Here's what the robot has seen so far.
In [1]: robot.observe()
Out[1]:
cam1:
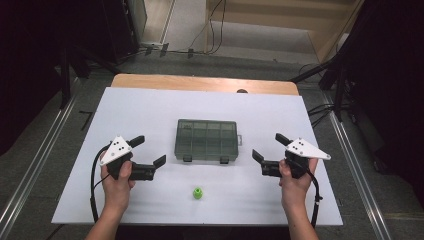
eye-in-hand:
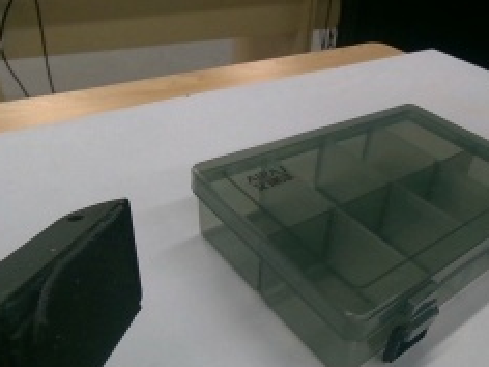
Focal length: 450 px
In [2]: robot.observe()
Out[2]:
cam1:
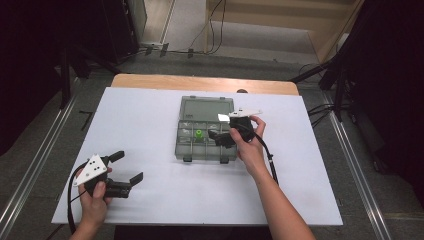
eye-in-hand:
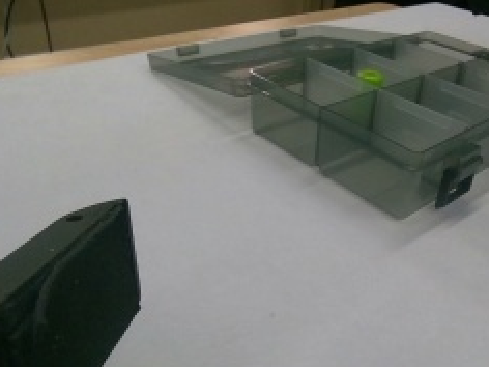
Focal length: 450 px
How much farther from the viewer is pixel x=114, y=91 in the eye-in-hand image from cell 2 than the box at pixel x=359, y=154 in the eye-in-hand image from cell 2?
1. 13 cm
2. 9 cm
1. 13 cm
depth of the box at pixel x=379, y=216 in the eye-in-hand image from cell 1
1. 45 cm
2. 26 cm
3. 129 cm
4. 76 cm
2. 26 cm
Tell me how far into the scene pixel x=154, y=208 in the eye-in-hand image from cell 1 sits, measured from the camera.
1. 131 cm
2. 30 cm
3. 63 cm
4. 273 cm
2. 30 cm
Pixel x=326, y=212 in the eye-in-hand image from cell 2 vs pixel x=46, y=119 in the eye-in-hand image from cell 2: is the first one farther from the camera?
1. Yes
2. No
2. No
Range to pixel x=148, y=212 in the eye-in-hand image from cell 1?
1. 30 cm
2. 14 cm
1. 30 cm
